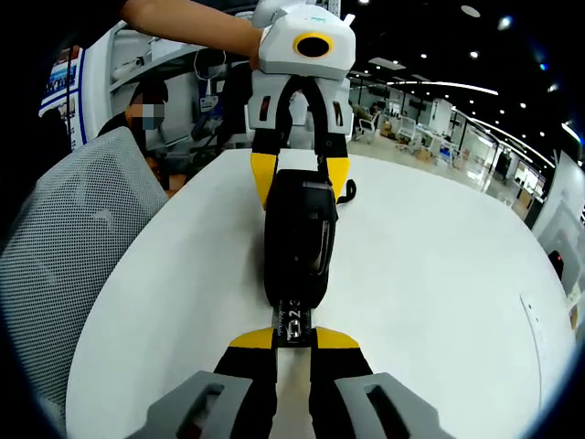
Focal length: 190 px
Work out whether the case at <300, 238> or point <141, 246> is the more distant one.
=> Point <141, 246>
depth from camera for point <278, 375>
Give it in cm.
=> Approx. 10 centimeters
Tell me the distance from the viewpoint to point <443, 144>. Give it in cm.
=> Approx. 299 centimeters
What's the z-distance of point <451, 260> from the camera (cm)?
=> Approx. 18 centimeters
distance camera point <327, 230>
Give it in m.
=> Approx. 0.11 meters
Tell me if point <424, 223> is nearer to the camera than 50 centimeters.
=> Yes
